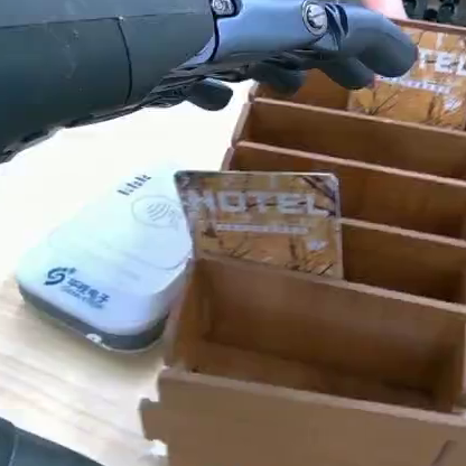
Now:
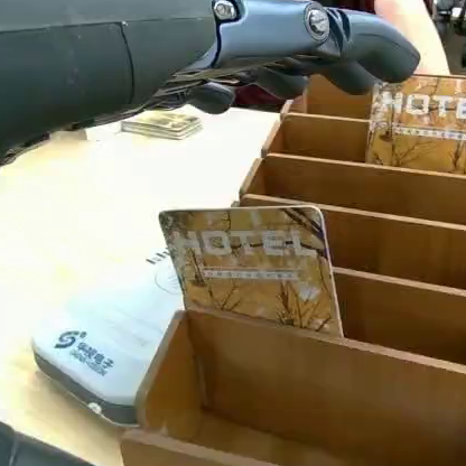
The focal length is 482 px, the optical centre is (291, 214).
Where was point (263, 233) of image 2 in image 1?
[279, 195]
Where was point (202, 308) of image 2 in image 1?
[212, 256]
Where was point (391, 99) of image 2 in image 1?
hidden
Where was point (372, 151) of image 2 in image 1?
[354, 98]
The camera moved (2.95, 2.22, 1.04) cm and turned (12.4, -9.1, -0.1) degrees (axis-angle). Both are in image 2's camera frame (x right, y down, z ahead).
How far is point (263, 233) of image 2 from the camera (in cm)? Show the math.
Same point in image 1: (279, 195)
Lens distortion: small
With the camera's turn undone = (279, 195) rotated by (-12.4, 9.1, 0.1) degrees = (357, 301)
Disparity in x = 357 - 263 = 94 px
Pixels from centre = 357 - 291 = 66 px
Depth = (focal length × move right - pixels from centre × move ahead) / disparity = (482 × 2.95 - 66 × 1.04) / 94 = (1421.9 - 68.64) / 94 = 1353.26 / 94 = 14.4 cm
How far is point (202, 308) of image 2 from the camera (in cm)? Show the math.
Same point in image 1: (212, 256)
Lens distortion: small
With the camera's turn undone = (212, 256) rotated by (-12.4, 9.1, 0.1) degrees = (288, 364)
Disparity in x = 288 - 202 = 86 px
Pixels from centre = 288 - 291 = -3 px
Depth = (focal length × move right - pixels from centre × move ahead) / disparity = (482 × 2.95 - (-3) × 1.04) / 86 = (1421.9 - (-3.12)) / 86 = 1425.02 / 86 = 16.6 cm
